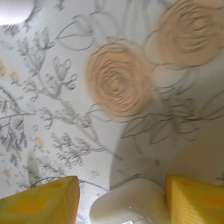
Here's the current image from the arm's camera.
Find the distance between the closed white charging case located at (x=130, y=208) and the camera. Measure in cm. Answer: Roughly 9.1 cm.
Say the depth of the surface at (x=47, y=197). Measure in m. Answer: Roughly 0.071 m.
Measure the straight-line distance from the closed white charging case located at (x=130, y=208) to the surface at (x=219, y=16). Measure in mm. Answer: Roughly 90 mm.
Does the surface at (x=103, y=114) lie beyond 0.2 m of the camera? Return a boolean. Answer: False
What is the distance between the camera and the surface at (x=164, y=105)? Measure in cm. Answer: Roughly 8.6 cm.
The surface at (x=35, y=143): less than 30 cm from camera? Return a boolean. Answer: True
